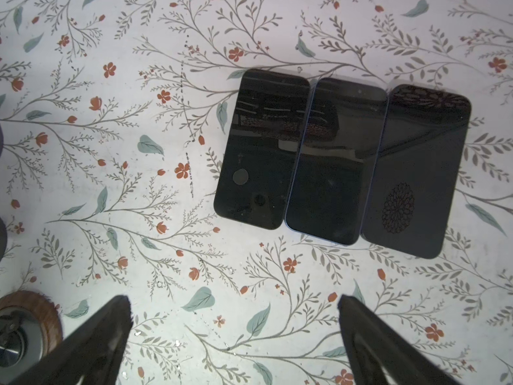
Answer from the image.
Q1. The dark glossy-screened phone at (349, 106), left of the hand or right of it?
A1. Right

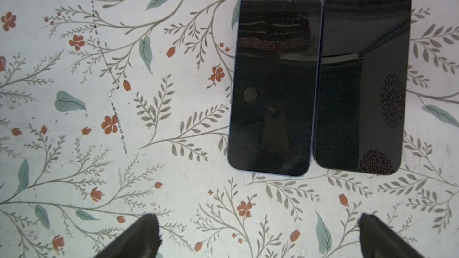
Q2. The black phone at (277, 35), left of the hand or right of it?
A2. Right

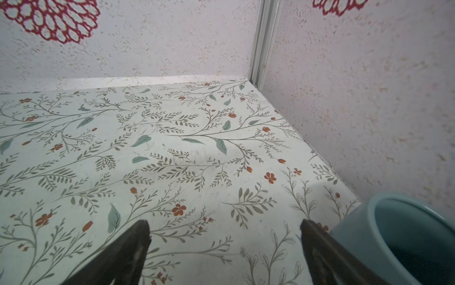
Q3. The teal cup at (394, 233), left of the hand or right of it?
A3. Right

